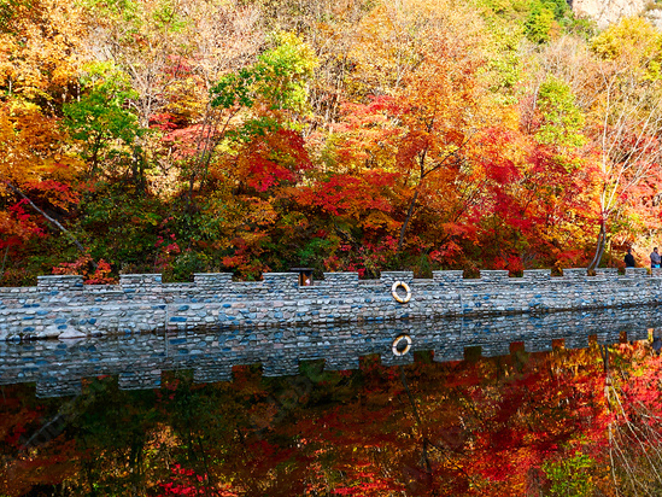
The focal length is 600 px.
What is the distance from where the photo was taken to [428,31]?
22605 millimetres

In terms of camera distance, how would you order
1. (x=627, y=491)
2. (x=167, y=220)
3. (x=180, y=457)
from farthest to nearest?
(x=167, y=220), (x=180, y=457), (x=627, y=491)

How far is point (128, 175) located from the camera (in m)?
19.1

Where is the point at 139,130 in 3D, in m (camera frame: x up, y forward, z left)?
(3.24, 16.72, 5.17)

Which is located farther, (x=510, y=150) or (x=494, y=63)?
(x=494, y=63)

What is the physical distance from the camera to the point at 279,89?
706 inches

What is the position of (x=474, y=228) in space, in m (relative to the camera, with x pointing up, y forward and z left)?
(0.68, 19.37, -4.71)

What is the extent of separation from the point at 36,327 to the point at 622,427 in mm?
12052

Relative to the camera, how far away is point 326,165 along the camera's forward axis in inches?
756

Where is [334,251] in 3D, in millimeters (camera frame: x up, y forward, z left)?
(-53, 18371, -156)

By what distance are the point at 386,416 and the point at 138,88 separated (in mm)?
14498

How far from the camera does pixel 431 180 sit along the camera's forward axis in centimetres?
1780

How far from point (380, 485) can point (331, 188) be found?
11.9 metres

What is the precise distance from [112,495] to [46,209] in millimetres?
15269

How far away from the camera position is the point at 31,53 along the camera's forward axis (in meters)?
18.2

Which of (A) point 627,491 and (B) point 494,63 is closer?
(A) point 627,491

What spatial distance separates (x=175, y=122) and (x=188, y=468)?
590 inches

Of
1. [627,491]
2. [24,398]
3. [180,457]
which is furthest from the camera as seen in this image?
[24,398]

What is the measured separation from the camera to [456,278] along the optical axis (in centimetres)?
1759

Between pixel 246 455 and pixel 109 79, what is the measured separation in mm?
12851

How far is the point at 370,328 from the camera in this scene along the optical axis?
1590 cm

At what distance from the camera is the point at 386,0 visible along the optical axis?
77.6 feet

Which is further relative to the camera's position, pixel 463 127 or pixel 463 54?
pixel 463 54
